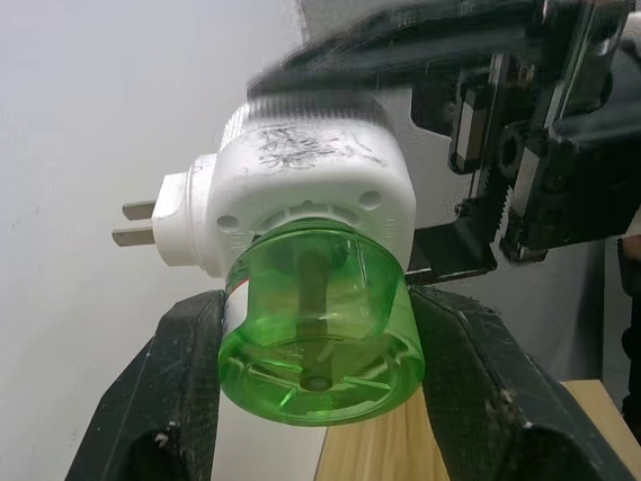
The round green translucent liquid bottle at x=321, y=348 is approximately 3.5 centimetres in width.
